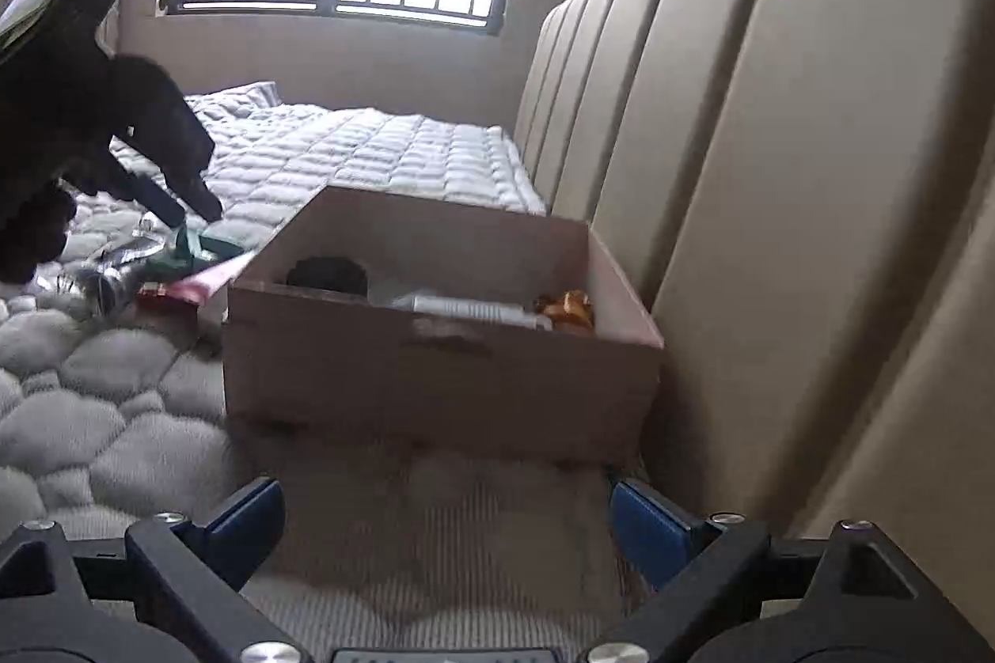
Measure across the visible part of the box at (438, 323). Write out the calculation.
Physical size ≈ 19.1 cm
Edges: (227, 293), (661, 355)
Size in the image = √((661 - 227)² + (355 - 293)²) = 438 px
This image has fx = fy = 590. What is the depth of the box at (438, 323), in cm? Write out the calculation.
Distance = focal length · physical size / size in the image = 590 · 19.1 / 438 = 25.7 cm
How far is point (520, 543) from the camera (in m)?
0.228
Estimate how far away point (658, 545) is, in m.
0.103
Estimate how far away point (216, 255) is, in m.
0.413
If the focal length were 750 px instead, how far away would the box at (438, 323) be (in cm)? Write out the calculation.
Distance = focal length · physical size / size in the image = 750 · 19.1 / 438 = 32.7 cm
